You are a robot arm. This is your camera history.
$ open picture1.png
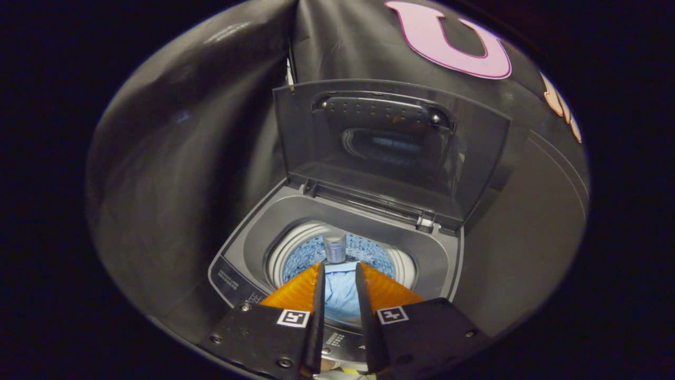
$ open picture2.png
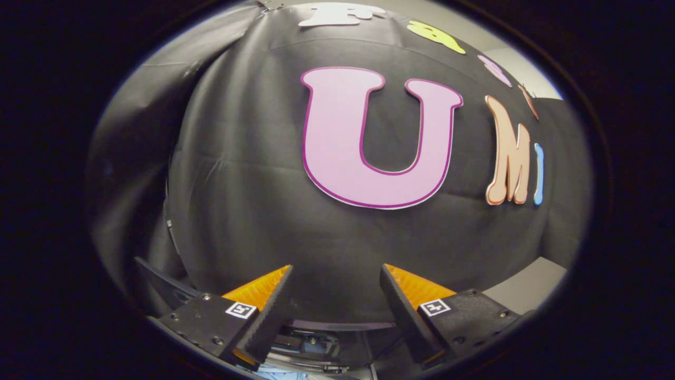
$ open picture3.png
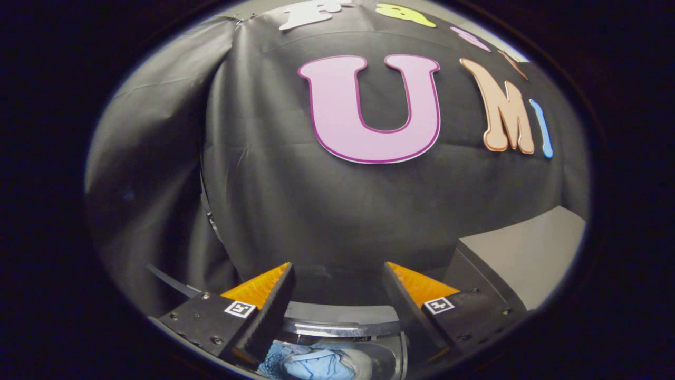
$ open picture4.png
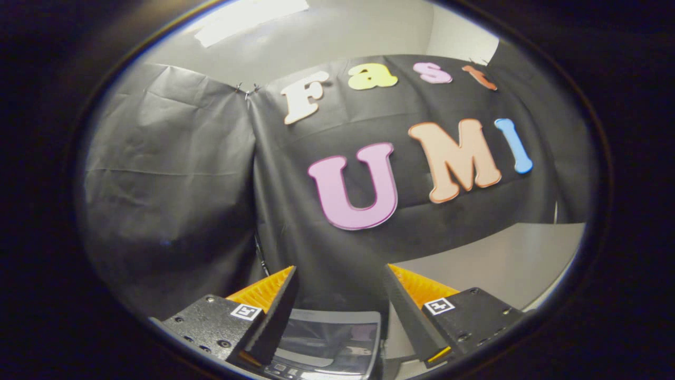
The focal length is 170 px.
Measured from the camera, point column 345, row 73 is 57.4 cm away.
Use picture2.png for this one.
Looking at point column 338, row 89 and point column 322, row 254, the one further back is point column 322, row 254.
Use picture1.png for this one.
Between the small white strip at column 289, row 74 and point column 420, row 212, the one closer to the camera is point column 420, row 212.
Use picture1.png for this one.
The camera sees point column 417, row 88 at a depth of 14.0 cm.
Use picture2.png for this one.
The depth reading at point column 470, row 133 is 24.2 cm.
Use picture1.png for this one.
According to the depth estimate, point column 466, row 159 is 17.2 cm from the camera.
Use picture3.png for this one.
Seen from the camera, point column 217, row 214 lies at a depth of 26.1 cm.
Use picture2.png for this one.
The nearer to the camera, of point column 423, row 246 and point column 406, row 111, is point column 406, row 111.
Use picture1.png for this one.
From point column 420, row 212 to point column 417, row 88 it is 20.5 cm.
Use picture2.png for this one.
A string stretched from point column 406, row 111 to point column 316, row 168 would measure 18.8 cm.
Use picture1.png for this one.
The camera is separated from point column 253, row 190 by 40.7 cm.
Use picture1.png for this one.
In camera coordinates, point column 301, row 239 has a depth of 33.6 cm.
